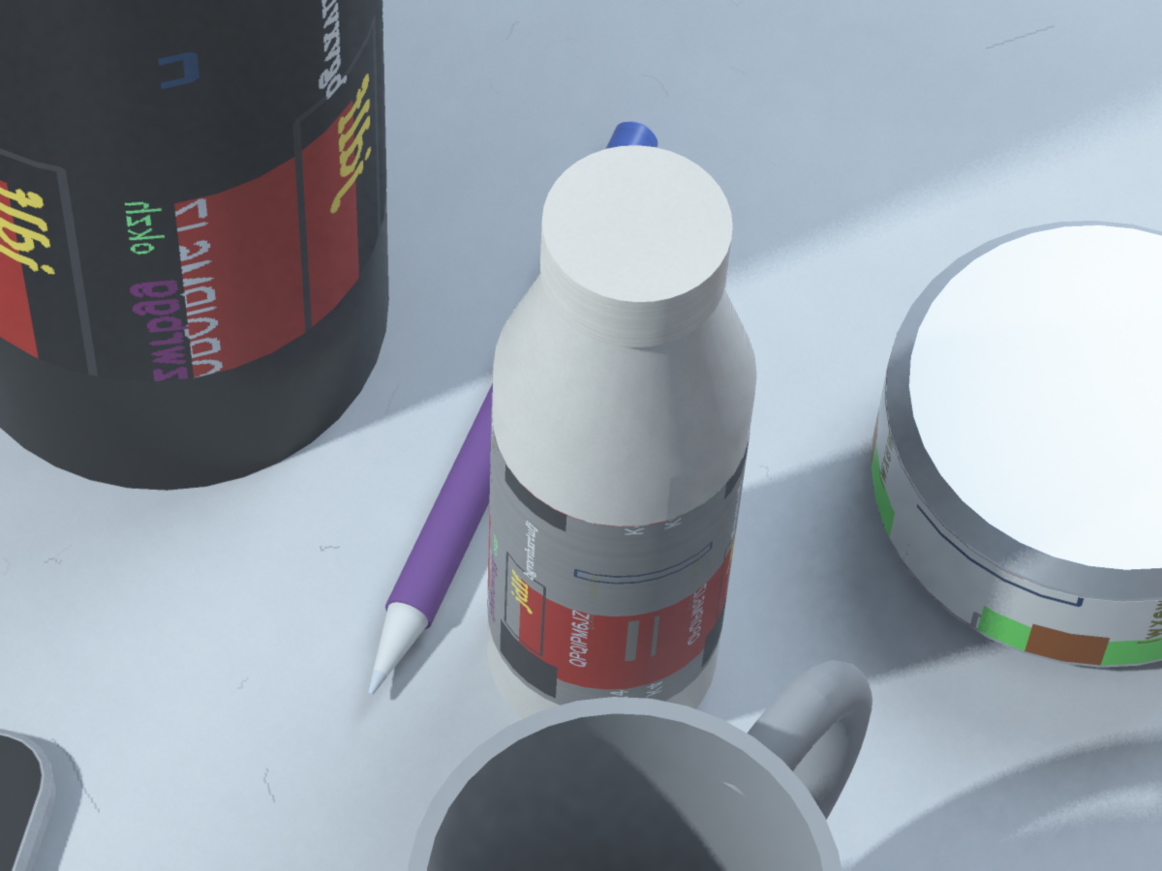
**what is distance of the bottle @ (618, 441) to the camera
(Unit: cm) Roughly is fine. Answer in JSON.**
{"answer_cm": 57}

**Depth estimate for the spot at pixel (707, 411), please. (Unit: cm) Roughly is fine. Answer in JSON.**
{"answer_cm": 57}

**Find the depth of the spot at pixel (216, 761). (Unit: cm) Roughly is fine. Answer in JSON.**
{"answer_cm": 66}

**Tell me how far into the scene the spot at pixel (683, 425) sits, measured from the camera. (Unit: cm) Roughly is fine. Answer in JSON.**
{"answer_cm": 57}

**How far is the spot at pixel (698, 699) from me, looking through this camera (cm)? Roughly is fine. Answer in JSON.**
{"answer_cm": 66}

**Work out how far the spot at pixel (65, 160) is from the camera's viewpoint. (Unit: cm) Roughly is fine. Answer in JSON.**
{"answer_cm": 60}

